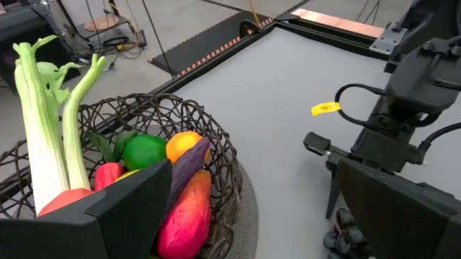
Query: What lateral direction should the gripper take to approach the fruit at column 145, row 150?
Result: Left.
Query: With the gripper held still, toward which side of the image should the basket at column 160, row 115 be moved to come in line with it?
Result: Right.
